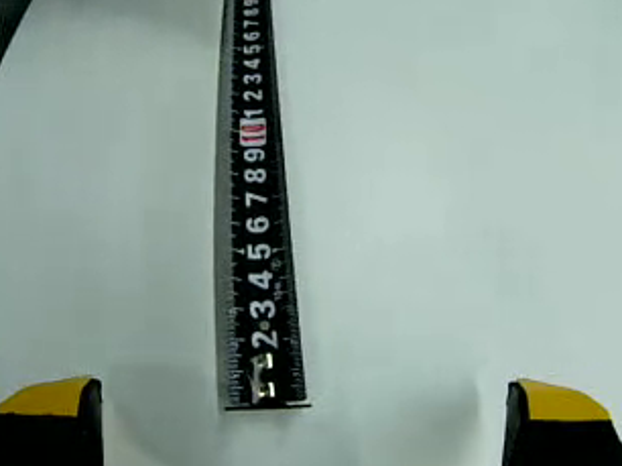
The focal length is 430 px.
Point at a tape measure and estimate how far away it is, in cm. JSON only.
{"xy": [255, 263], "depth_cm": 13.7}
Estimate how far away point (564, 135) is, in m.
0.194
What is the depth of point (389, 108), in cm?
19.0
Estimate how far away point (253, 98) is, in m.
0.173
